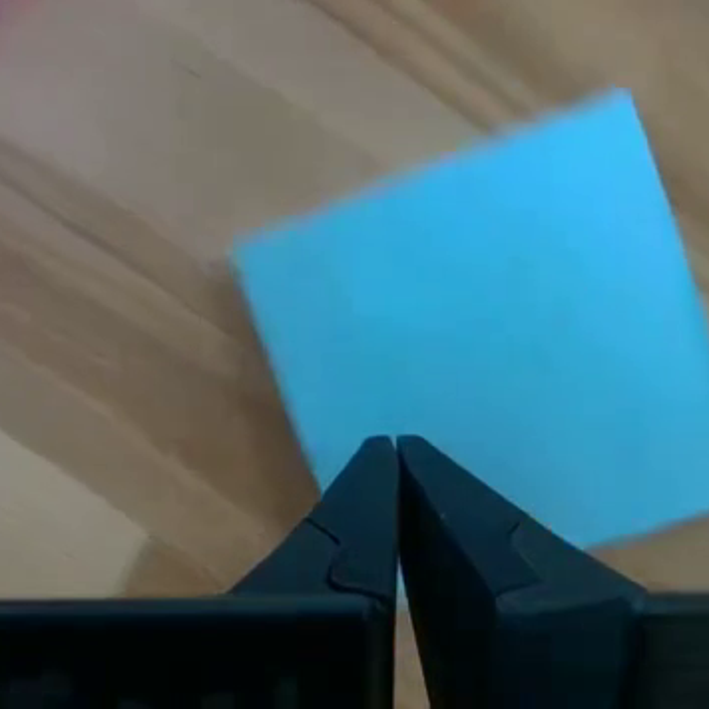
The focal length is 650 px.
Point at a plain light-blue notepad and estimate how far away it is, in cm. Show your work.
Location: (476, 309)
Edges: (294, 428), (696, 290)
Apparent size = sqrt((696 - 294)^2 + (428 - 290)^2) = 425 px
True size ≈ 7.9 cm
Distance from the camera = focal length * true size / apparent size = 650 * 7.9 / 425 = 12.1 cm
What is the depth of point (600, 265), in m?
0.12
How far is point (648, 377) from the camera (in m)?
0.12
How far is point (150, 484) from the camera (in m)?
0.14
